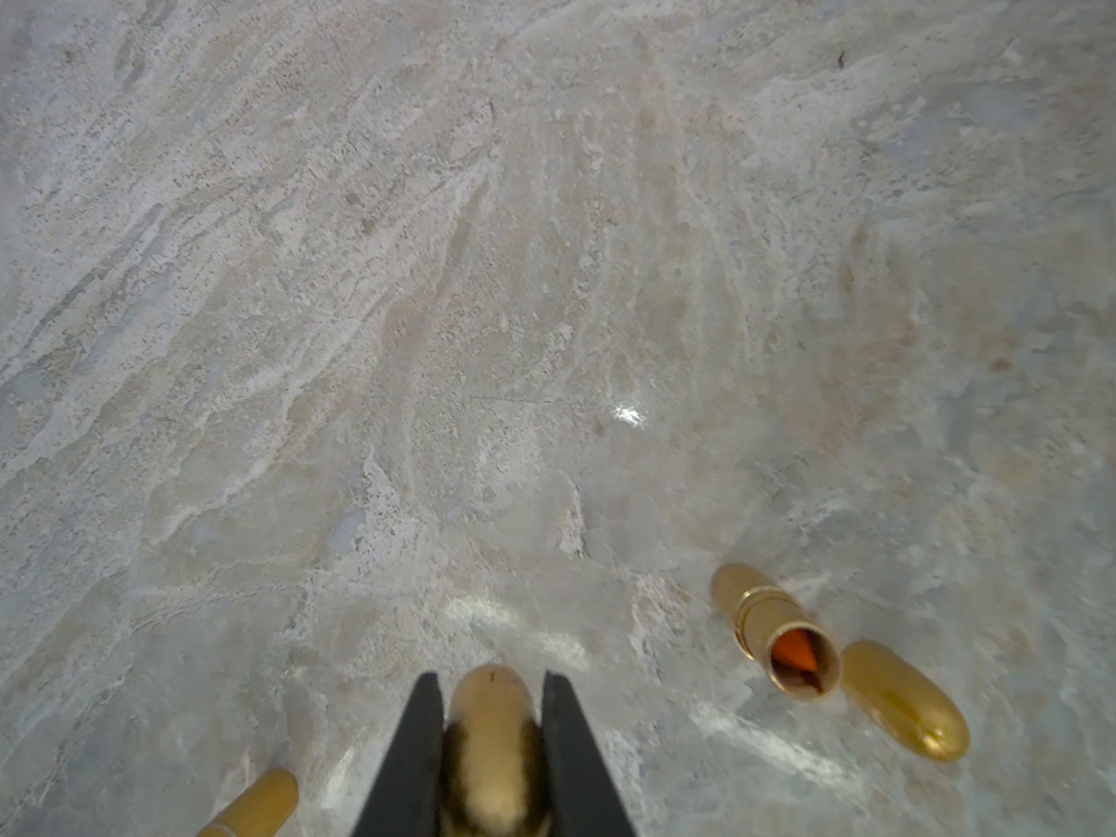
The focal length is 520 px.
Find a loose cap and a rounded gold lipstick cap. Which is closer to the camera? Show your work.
Loose cap: pixel (906, 712), depth ≈ 13.7 cm
Rounded gold lipstick cap: pixel (488, 712), depth ≈ 8.2 cm
Comparison: 8.2 < 13.7
Closer: rounded gold lipstick cap
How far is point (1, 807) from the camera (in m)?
0.230
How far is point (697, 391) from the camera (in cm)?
18.4
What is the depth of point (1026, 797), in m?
0.157
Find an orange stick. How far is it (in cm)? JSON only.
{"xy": [792, 650], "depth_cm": 12.4}
